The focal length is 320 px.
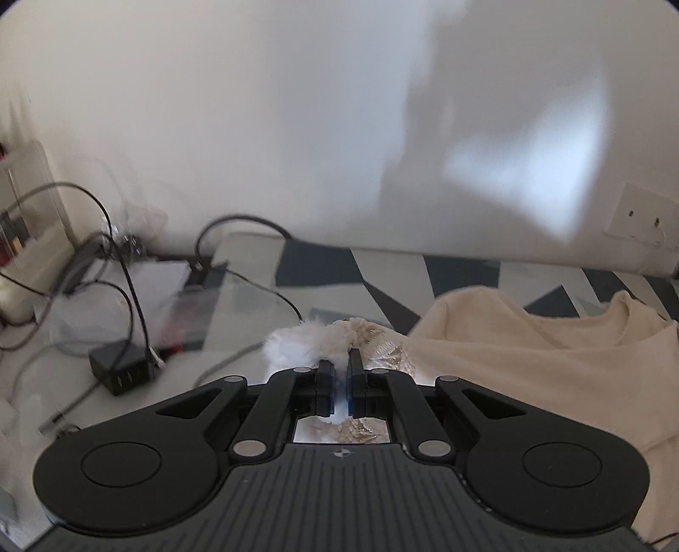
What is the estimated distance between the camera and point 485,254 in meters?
0.393

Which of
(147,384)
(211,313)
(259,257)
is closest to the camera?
(147,384)

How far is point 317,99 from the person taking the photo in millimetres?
292

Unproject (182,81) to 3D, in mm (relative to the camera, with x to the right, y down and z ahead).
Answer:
(-184, -230, 278)

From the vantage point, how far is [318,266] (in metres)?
0.379

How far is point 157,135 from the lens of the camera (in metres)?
0.321

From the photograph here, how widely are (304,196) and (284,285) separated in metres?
0.108

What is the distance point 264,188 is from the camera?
0.364 m

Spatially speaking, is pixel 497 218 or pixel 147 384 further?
pixel 497 218

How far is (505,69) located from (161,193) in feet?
1.472

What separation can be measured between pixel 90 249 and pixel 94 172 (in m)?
0.134

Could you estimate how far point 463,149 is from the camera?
1.022ft

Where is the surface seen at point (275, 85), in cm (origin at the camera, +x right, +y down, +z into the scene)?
(-7.0, -20.6, 28.4)

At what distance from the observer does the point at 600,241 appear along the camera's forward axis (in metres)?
0.355

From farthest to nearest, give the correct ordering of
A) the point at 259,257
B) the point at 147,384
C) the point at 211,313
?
the point at 259,257 → the point at 211,313 → the point at 147,384

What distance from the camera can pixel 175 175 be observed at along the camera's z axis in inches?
13.98

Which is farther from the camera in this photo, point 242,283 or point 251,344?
point 242,283

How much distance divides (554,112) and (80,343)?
61.9cm

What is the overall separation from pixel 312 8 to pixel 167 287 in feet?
1.187

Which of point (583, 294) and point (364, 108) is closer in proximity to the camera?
point (364, 108)

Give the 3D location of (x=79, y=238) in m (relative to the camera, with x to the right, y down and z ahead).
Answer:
(-0.470, -0.076, 0.420)

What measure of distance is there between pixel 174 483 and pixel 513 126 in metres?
0.388

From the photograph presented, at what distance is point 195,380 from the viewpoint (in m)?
0.266
